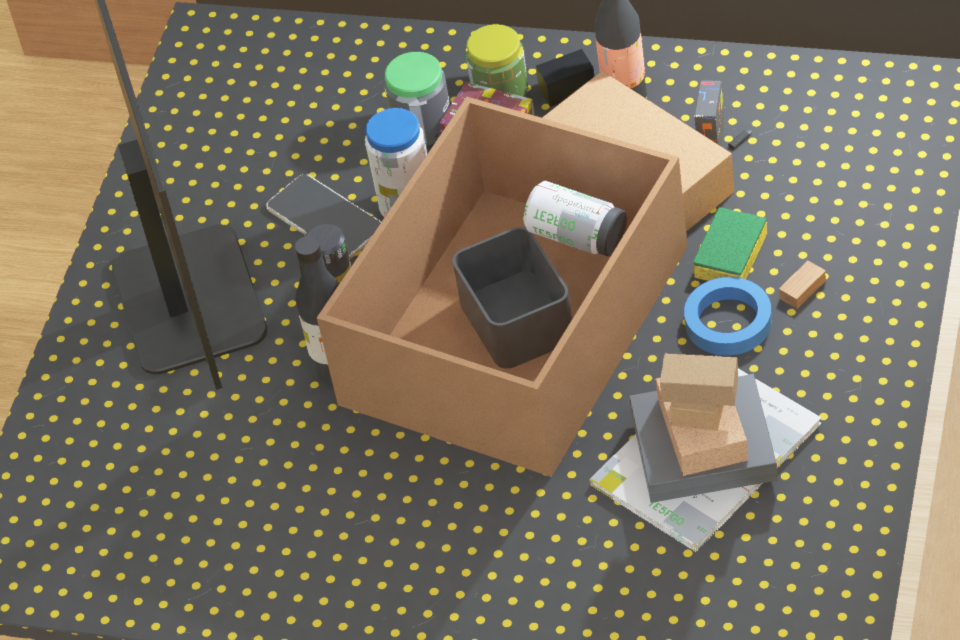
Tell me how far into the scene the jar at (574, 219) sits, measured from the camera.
367 centimeters.
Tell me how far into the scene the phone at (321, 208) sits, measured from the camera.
390 centimeters.
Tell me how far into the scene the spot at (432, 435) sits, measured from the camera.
364 centimeters.
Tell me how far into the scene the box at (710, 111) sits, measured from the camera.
383 centimeters.
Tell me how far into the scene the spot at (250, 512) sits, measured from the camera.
360 centimeters.
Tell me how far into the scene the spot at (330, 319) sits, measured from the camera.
356 centimeters.
